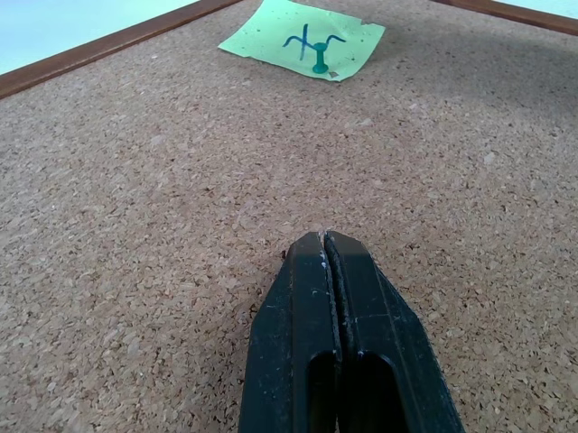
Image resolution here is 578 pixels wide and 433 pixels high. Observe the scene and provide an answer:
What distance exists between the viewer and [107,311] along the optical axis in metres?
0.10

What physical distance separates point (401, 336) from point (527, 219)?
85 millimetres

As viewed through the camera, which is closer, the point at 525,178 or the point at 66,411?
the point at 66,411

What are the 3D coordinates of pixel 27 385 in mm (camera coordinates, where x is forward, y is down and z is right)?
(87, 42, -65)

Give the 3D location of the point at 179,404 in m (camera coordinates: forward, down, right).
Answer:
(0.085, 0.045, -0.026)

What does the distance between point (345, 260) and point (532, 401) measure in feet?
0.19

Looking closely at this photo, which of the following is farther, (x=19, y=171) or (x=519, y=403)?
(x=19, y=171)

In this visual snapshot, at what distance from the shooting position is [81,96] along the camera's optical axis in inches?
6.50

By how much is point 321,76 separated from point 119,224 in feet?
0.38

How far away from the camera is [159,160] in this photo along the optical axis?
137mm

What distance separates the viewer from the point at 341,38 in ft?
0.66

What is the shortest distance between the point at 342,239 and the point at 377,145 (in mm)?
61

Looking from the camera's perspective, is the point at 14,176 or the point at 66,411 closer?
the point at 66,411

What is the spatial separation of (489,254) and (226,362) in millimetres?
85

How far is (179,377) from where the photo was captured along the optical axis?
3.47 inches

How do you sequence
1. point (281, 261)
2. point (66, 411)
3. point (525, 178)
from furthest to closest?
1. point (525, 178)
2. point (281, 261)
3. point (66, 411)

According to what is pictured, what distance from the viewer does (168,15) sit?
0.722ft

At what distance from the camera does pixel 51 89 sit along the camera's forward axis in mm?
169

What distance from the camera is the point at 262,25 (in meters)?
0.21

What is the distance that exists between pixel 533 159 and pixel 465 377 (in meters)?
0.10

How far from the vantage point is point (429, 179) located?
0.13 meters

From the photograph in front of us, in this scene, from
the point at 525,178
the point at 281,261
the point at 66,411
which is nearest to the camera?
the point at 66,411

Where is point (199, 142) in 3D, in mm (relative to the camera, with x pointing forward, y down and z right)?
(143, -30, -36)
